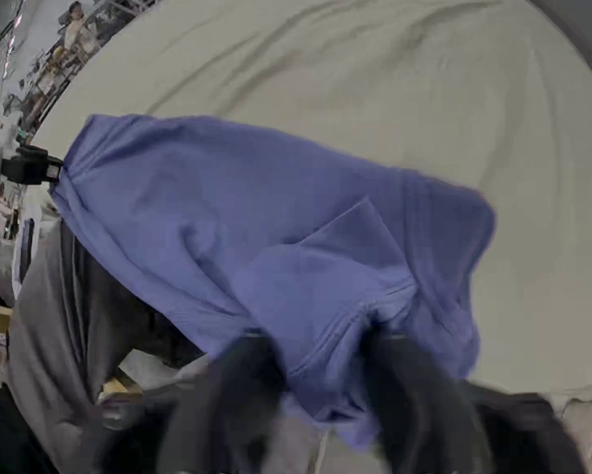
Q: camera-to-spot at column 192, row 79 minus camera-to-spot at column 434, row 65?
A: It's 67 mm farther away.
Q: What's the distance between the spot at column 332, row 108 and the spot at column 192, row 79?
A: They're about 207 mm apart.
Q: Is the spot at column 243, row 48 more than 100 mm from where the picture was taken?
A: Yes.
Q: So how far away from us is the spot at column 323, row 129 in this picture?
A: 180 mm from the camera.
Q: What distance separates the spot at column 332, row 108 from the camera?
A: Maybe 185 mm.
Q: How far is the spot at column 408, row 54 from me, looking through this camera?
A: It's 191 mm away.
